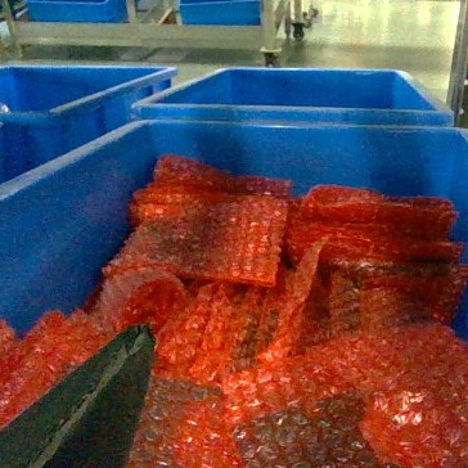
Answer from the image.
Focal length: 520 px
The side-to-side move that centers the gripper on the large blue bin at <21, 252> is 19.9 cm to the left.
Moving straight along its axis, the tool tip reaches the level of the large blue bin at <21, 252> after 20.0 cm.
